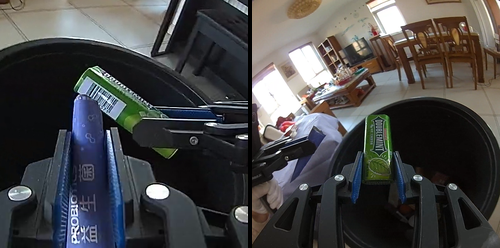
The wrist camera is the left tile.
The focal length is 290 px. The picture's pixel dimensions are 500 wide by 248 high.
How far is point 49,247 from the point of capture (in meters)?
0.071

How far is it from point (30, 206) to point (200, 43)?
65.34 inches

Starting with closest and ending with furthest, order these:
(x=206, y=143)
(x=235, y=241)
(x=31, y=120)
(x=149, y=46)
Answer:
(x=235, y=241), (x=206, y=143), (x=31, y=120), (x=149, y=46)

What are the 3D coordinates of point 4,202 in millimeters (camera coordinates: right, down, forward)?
(-33, 24, 76)

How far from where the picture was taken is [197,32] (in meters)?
1.466

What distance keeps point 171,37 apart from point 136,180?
196.2 cm

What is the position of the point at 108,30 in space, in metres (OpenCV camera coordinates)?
(-0.110, -0.685, 2.038)

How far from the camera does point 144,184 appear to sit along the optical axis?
94mm

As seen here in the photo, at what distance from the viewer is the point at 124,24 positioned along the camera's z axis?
2185 millimetres

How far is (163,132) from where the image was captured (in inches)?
6.71

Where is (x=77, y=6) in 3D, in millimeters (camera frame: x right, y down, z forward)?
(-370, -936, 2160)

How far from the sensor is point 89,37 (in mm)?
1855

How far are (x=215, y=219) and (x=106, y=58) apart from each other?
27.9 centimetres

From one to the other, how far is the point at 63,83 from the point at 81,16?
1.897 metres

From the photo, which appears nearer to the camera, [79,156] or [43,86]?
[79,156]

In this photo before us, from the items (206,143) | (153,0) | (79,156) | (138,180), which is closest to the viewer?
(138,180)

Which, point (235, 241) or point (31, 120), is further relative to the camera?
point (31, 120)

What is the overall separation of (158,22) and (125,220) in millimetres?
2549

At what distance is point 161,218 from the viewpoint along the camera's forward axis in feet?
0.257

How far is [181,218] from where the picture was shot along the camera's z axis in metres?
0.075

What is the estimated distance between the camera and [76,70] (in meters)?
0.325

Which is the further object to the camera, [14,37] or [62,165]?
[14,37]
